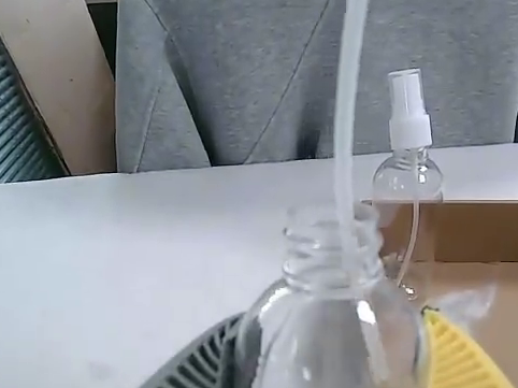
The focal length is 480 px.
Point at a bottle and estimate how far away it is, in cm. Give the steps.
Pixel: (408, 178)
Opposite edges: (373, 188), (442, 188)
Size in pixels = 442 - 373 = 69 px
Real size ≈ 4.1 cm
Distance = focal length · real size / size in pixels = 480 · 4.1 / 69 = 28.5 cm
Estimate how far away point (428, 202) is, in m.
0.288
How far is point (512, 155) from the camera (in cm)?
48.4
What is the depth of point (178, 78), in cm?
47.0
